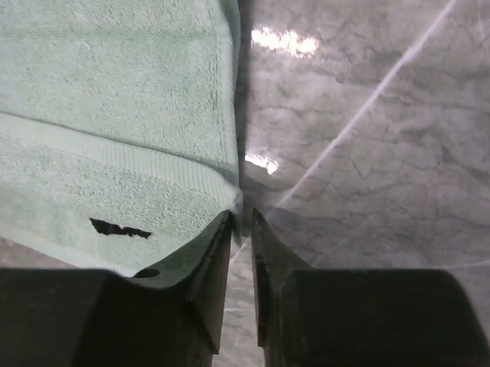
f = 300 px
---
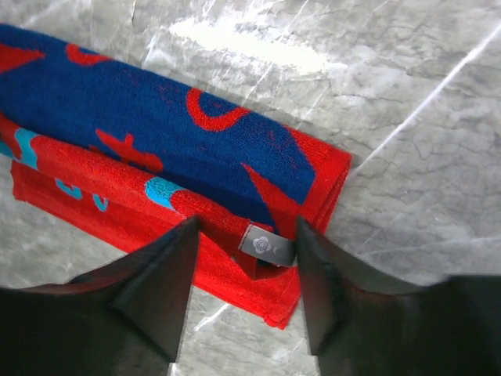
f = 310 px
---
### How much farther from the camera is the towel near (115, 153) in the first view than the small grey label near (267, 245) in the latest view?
34 millimeters

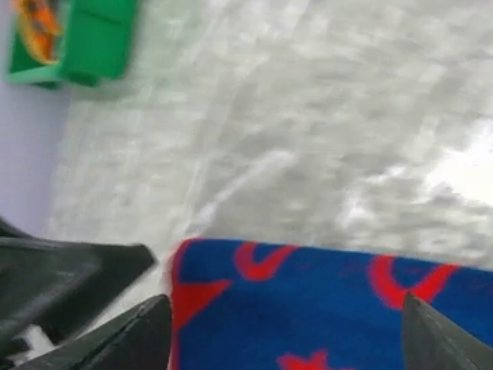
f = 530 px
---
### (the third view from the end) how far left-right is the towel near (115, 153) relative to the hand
left: 71 millimeters

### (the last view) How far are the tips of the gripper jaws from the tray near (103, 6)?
436 millimeters

